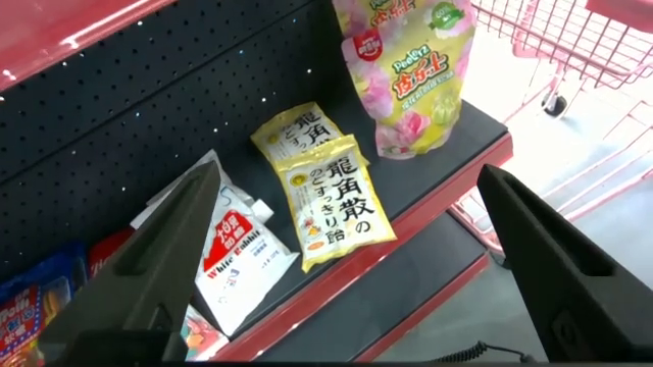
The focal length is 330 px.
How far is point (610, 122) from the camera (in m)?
1.096
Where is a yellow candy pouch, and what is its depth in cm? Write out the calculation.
Pixel: (337, 209)
Edge pixels: (292, 215), (372, 186)
Apparent span = sqrt((372 - 292)^2 + (215 - 186)^2) = 85 px
Real span ≈ 12.2 cm
Distance = focal length * real span / apparent span = 330 * 12.2 / 85 = 47.4 cm
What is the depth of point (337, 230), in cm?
45.4
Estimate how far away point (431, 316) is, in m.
0.866
